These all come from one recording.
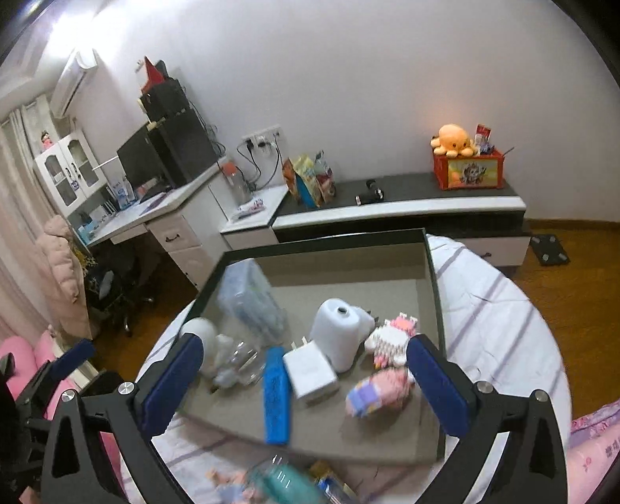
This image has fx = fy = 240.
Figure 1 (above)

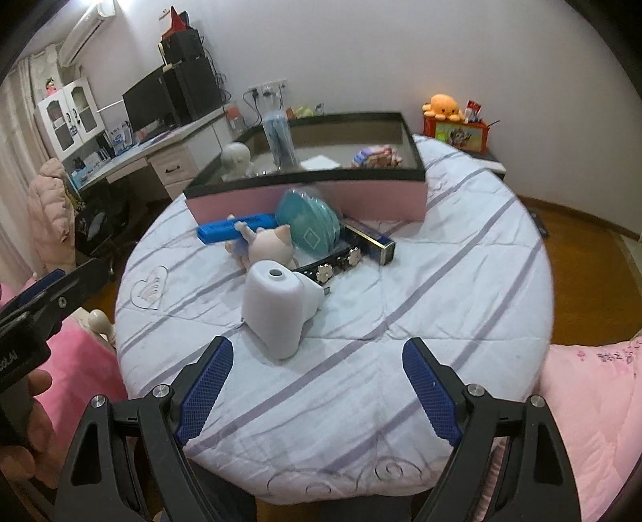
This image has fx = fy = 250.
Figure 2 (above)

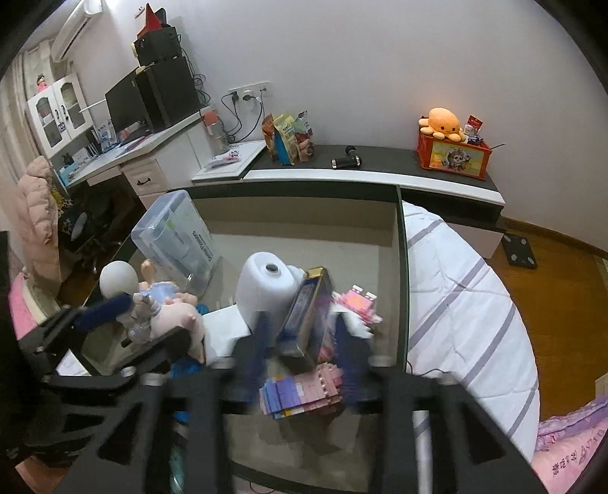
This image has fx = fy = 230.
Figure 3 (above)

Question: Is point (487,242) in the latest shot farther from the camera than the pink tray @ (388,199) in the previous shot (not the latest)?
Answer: yes

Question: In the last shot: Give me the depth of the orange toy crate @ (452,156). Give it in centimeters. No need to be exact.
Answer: 76 centimeters

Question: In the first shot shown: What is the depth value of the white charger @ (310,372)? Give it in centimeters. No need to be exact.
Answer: 20 centimeters

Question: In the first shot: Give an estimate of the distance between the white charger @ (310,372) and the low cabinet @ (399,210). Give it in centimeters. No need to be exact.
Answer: 85 centimeters

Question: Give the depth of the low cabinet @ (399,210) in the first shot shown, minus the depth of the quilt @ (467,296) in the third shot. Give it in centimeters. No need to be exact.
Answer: 75 centimeters

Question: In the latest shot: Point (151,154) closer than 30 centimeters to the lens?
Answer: no

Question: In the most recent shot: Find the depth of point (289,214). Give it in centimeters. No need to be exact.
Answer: 24 centimeters

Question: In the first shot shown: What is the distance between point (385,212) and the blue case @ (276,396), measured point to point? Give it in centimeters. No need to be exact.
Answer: 86 centimeters

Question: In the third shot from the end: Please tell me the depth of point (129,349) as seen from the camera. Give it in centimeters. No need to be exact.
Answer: 136 centimeters

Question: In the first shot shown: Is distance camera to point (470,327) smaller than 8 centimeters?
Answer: no

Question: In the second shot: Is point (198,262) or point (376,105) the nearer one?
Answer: point (198,262)

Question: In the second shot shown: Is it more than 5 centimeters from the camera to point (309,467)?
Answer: yes

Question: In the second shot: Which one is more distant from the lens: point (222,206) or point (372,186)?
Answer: point (222,206)

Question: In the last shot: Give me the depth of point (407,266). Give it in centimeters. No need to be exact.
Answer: 14 centimeters

